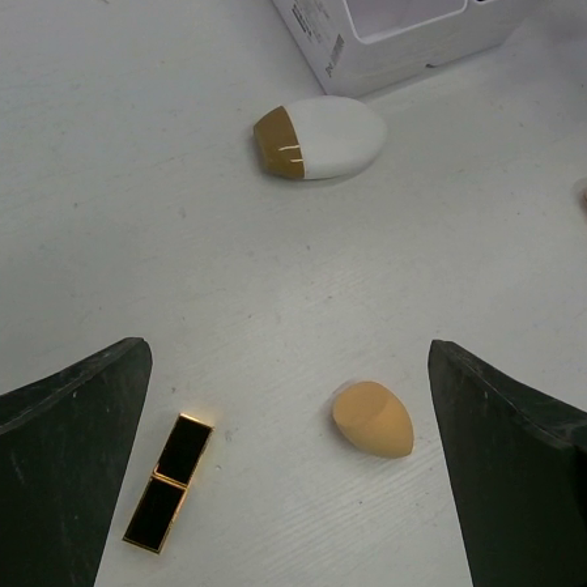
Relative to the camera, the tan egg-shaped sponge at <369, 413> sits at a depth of 31cm.
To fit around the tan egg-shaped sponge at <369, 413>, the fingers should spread 4cm.
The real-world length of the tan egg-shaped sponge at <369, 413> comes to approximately 6cm.
